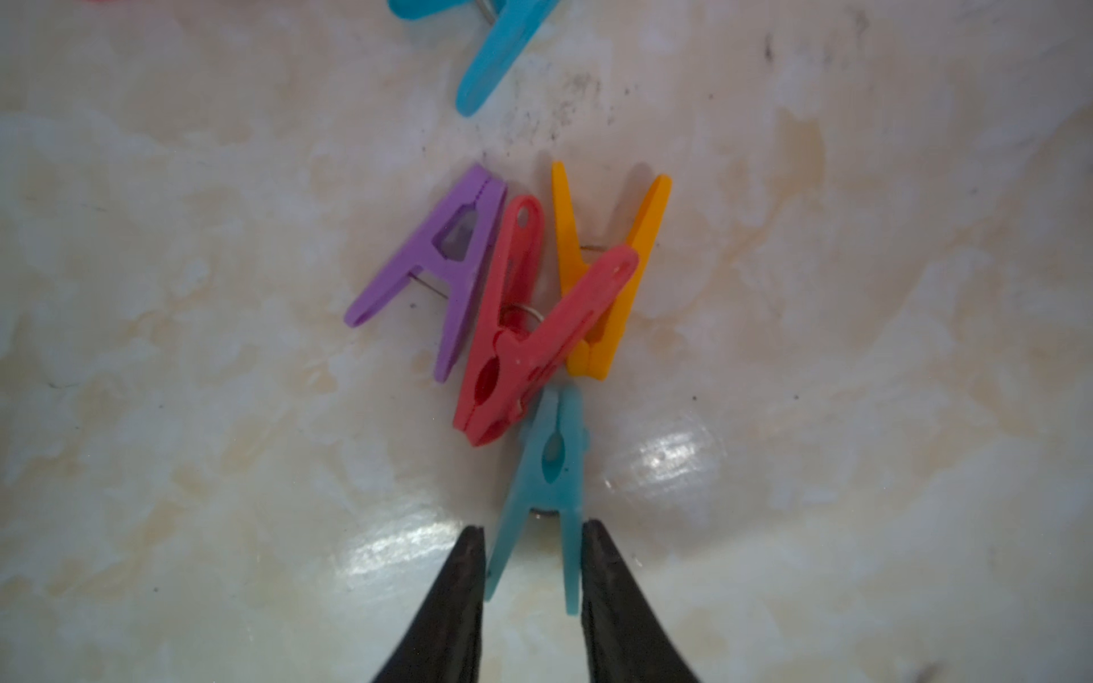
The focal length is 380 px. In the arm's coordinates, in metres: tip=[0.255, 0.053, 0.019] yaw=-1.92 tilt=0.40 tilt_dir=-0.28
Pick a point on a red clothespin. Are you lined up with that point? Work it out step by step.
Red clothespin: pixel (514, 361)
Spot straight below the gripper: (539, 517)
Error right in the picture ≈ -0.007 m
Error up in the picture ≈ 0.044 m
Picture right, in the arm's axes = (cos(yaw), sin(yaw)) = (cos(-1.92), sin(-1.92)) = (-0.342, -0.940)
Picture up, in the arm's axes = (-sin(yaw), cos(yaw)) = (0.940, -0.342)
Move = error right × picture right + error up × picture up = -0.007 × (-0.342, -0.940) + 0.044 × (0.940, -0.342) = (0.044, -0.008) m
Target = tip + move = (0.255, 0.053) + (0.044, -0.008) = (0.299, 0.045) m
Length of the move = √(0.044² + (-0.008)²) = 0.045 m
Lined up (within 0.02 m)? 0.045 ≥ 0.02, so no
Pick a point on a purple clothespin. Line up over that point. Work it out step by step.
Purple clothespin: pixel (480, 190)
Spot straight below the gripper: (539, 517)
Error right in the picture ≈ -0.015 m
Error up in the picture ≈ 0.083 m
Picture right, in the arm's axes = (cos(yaw), sin(yaw)) = (cos(-1.92), sin(-1.92)) = (-0.342, -0.940)
Picture up, in the arm's axes = (-sin(yaw), cos(yaw)) = (0.940, -0.342)
Move = error right × picture right + error up × picture up = -0.015 × (-0.342, -0.940) + 0.083 × (0.940, -0.342) = (0.083, -0.014) m
Target = tip + move = (0.255, 0.053) + (0.083, -0.014) = (0.338, 0.039) m
Length of the move = √(0.083² + (-0.014)²) = 0.084 m
Already lined up (within 0.02 m)? 0.084 ≥ 0.02, so no
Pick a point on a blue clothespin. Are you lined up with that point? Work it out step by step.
Blue clothespin: pixel (548, 482)
Spot straight below the gripper: (539, 517)
Error right in the picture ≈ 0.002 m
Error up in the picture ≈ 0.016 m
Picture right, in the arm's axes = (cos(yaw), sin(yaw)) = (cos(-1.92), sin(-1.92)) = (-0.342, -0.940)
Picture up, in the arm's axes = (-sin(yaw), cos(yaw)) = (0.940, -0.342)
Move = error right × picture right + error up × picture up = 0.002 × (-0.342, -0.940) + 0.016 × (0.940, -0.342) = (0.014, -0.007) m
Target = tip + move = (0.255, 0.053) + (0.014, -0.007) = (0.269, 0.046) m
Length of the move = √(0.014² + (-0.007)²) = 0.016 m
Lined up (within 0.02 m)? 0.016 < 0.02, so yes
